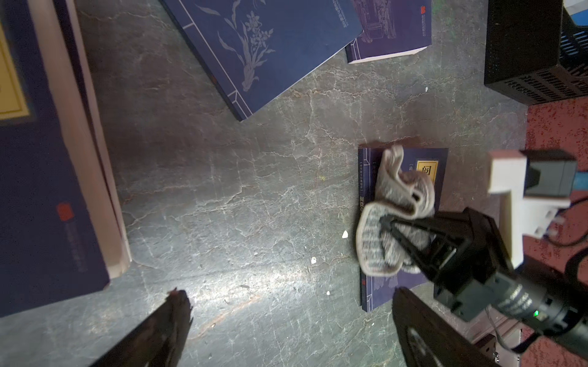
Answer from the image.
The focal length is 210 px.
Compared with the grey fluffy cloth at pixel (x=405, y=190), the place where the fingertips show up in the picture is lower.
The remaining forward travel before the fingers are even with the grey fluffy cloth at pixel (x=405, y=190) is 11.9cm.
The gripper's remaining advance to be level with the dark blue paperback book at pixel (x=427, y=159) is 20.0cm.
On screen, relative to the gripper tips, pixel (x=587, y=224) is higher.
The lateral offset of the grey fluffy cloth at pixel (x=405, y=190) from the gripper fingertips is 11.4cm right.
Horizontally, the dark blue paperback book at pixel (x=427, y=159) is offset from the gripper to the right.
